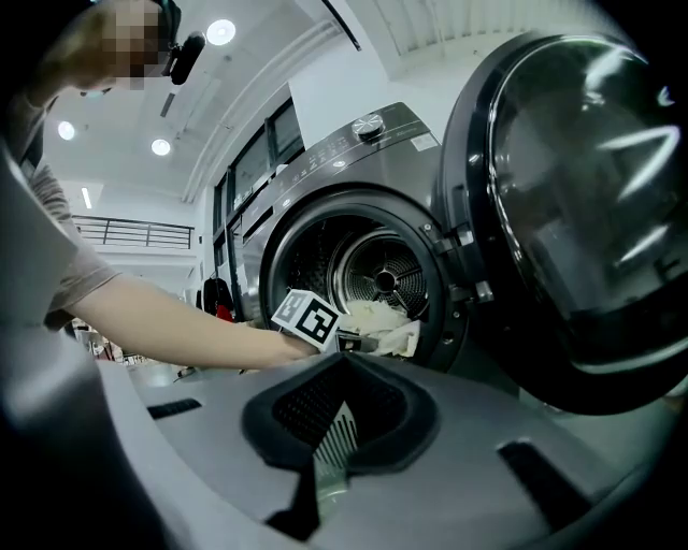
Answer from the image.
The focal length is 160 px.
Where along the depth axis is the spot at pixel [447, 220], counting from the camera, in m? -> Approximately 0.176 m.
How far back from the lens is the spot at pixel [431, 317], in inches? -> Approximately 9.3 in.
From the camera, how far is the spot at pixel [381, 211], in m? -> Approximately 0.272 m.
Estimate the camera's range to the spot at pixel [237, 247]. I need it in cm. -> Approximately 297.9 cm.
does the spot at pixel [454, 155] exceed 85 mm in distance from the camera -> Yes.
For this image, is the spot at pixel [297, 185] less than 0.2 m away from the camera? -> No.
